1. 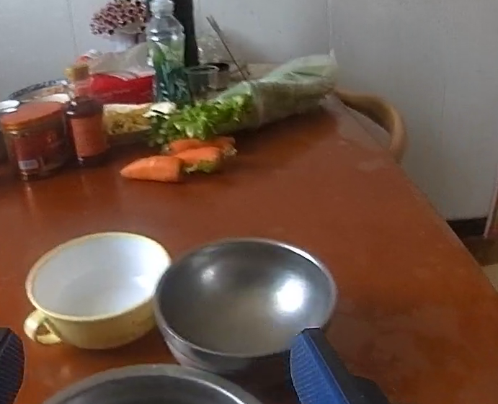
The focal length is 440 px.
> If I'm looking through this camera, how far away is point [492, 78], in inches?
~56.7 in.
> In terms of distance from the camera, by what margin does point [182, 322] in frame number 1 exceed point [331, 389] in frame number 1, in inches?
~7.5 in.
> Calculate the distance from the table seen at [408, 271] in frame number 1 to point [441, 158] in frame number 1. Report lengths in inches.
~52.4 in.
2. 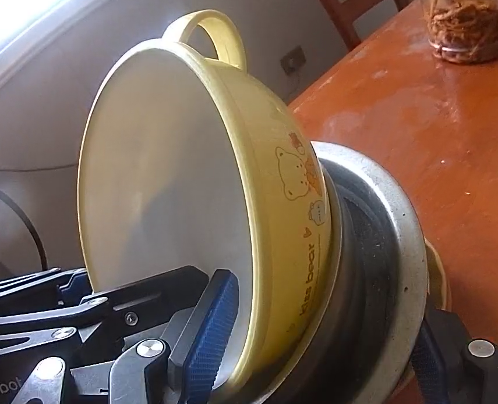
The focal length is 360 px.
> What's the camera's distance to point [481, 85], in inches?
~11.2 in.
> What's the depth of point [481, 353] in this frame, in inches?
~2.5 in.
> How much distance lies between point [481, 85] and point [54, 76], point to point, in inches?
~36.2 in.
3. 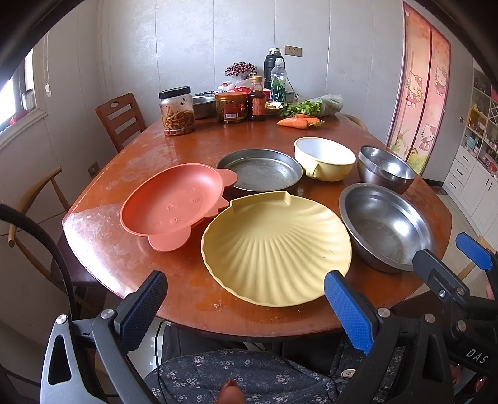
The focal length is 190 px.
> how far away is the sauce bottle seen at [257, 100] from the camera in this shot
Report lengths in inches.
~20.0 in.
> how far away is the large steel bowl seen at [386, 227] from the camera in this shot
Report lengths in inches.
~8.9 in.
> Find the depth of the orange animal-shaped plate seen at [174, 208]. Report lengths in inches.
~9.9 in.
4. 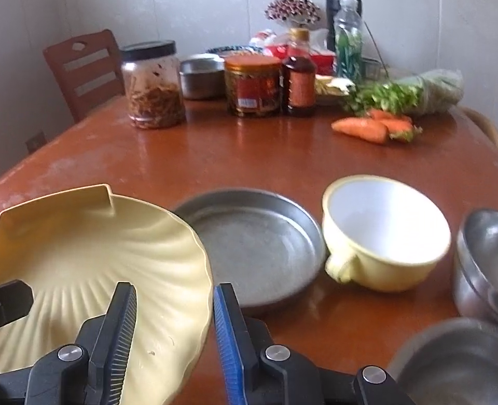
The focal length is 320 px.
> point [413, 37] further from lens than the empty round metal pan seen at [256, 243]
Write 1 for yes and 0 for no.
1
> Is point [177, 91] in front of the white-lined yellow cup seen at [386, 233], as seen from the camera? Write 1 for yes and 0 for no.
0
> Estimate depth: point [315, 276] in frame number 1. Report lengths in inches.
~11.7 in.
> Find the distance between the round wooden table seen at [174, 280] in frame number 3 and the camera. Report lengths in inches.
~7.1 in.
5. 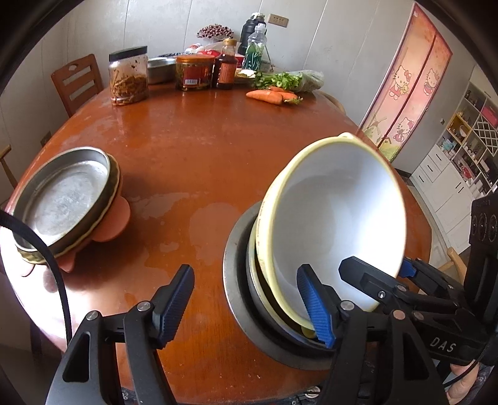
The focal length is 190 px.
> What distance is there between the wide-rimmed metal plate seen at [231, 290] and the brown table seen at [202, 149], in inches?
~8.1 in.
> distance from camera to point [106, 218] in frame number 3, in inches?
~9.6 in.
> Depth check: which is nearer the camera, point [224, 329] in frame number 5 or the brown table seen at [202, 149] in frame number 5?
Point [224, 329] in frame number 5.
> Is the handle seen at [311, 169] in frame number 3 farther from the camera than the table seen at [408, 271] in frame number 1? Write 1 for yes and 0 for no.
0
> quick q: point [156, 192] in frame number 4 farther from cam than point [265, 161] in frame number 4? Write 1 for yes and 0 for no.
0
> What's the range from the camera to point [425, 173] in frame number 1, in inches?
~62.5 in.
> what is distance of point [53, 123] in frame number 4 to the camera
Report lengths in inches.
~48.5 in.
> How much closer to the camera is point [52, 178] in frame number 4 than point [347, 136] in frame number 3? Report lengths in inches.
5.1 in.
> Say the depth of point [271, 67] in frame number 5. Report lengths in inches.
~28.9 in.
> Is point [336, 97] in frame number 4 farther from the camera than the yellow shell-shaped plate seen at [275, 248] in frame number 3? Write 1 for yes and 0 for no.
1
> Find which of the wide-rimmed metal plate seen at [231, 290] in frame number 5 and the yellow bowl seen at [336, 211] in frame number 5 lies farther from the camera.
The yellow bowl.
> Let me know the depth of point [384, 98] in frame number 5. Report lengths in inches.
~44.6 in.
